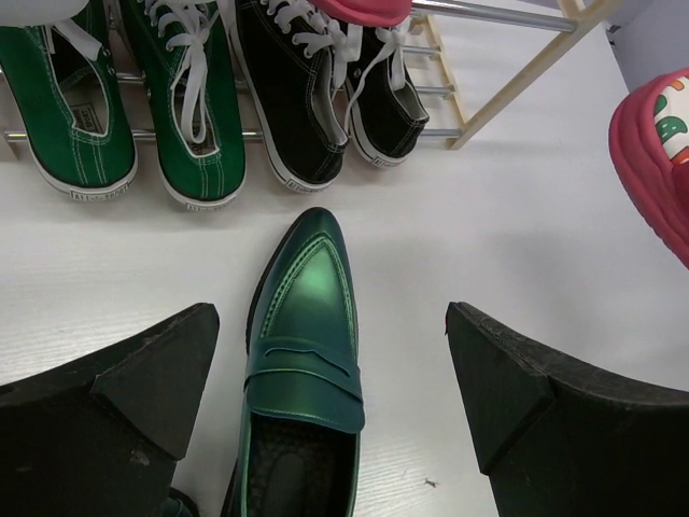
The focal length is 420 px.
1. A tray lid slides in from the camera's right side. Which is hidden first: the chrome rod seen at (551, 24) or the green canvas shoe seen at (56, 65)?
The chrome rod.
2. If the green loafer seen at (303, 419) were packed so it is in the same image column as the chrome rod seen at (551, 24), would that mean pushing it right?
Yes.
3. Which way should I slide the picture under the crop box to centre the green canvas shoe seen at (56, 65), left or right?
Right.
